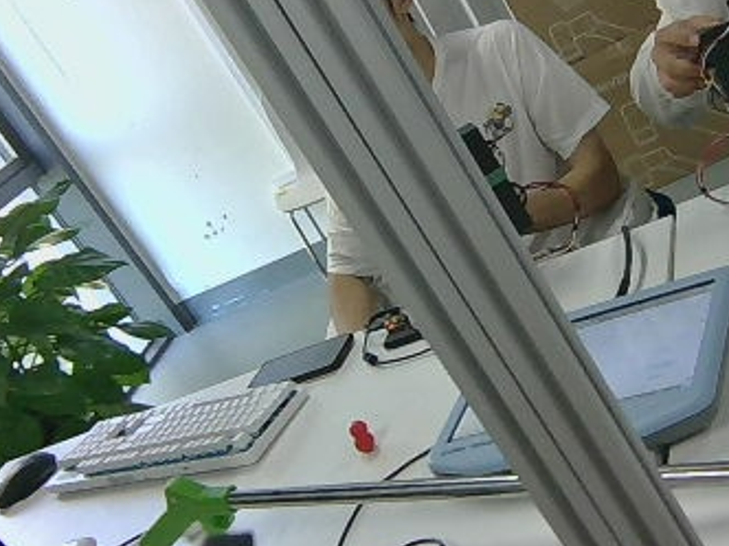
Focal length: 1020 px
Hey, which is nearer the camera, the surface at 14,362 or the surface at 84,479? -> surface at 84,479
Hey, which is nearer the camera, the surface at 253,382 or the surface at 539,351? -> surface at 539,351
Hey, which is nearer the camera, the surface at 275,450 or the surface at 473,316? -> surface at 473,316
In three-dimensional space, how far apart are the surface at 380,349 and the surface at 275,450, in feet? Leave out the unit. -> 0.6
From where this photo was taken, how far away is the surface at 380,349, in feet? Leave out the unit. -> 4.3
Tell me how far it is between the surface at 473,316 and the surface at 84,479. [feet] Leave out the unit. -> 3.7
